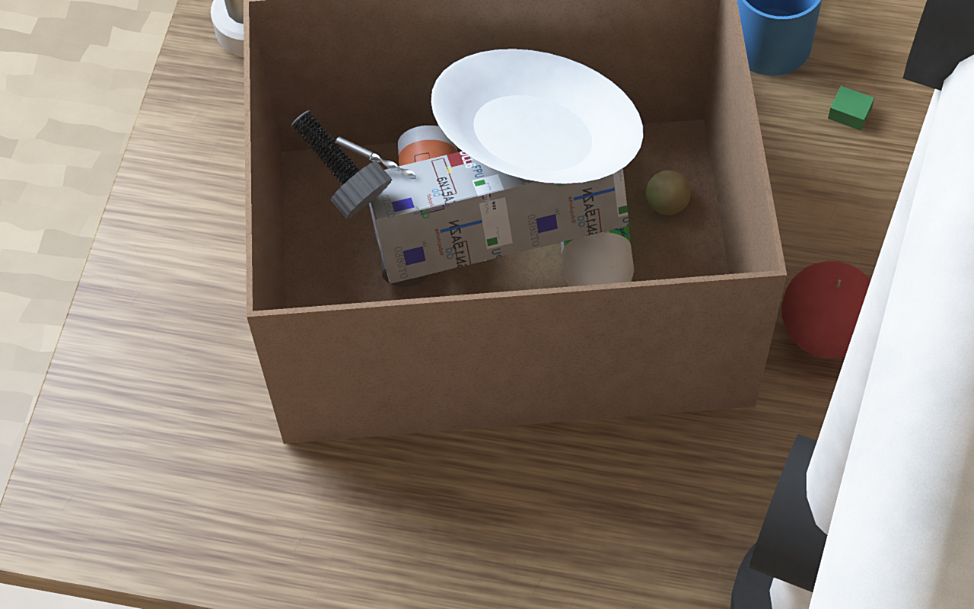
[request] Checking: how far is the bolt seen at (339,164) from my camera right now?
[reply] Roughly 4.7 feet.
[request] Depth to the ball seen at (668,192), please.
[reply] Roughly 5.2 feet.
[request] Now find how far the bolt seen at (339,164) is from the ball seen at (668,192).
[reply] Roughly 1.0 feet.
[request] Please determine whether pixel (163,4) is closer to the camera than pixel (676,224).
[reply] No.
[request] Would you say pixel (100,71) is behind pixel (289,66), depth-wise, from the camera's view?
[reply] Yes.
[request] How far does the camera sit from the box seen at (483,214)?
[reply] Roughly 4.8 feet.
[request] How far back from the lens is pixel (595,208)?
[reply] Roughly 4.8 feet.
